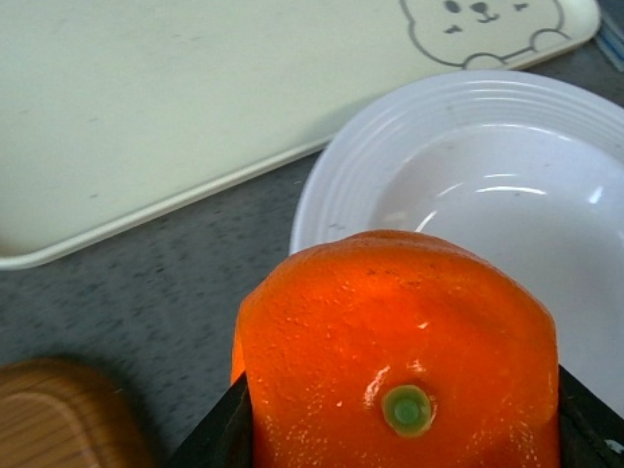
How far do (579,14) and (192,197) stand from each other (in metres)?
0.270

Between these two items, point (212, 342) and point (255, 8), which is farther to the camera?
point (255, 8)

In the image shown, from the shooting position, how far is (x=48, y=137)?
0.253 m

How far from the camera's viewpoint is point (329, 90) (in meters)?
0.287

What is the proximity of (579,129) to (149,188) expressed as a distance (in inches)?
7.99

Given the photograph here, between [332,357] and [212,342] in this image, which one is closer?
[332,357]

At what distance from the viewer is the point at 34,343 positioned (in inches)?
8.19

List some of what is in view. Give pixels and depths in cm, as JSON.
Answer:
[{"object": "white ridged plate", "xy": [377, 153], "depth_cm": 23.1}, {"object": "orange", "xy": [403, 406], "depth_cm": 8.0}]

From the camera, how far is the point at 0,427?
7.17 inches

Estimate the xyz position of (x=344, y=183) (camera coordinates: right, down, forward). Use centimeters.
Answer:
(1.4, -2.1, 22.1)

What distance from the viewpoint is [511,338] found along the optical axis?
8.2 centimetres

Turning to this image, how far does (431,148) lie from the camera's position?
23.9 centimetres

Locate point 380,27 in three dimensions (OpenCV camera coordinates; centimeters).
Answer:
(4.0, -11.9, 31.3)

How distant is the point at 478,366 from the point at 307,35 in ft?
0.860

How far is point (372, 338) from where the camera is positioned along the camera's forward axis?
3.25 inches

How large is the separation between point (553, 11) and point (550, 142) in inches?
5.27

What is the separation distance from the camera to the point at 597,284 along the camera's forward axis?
241 millimetres

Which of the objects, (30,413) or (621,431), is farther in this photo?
(30,413)
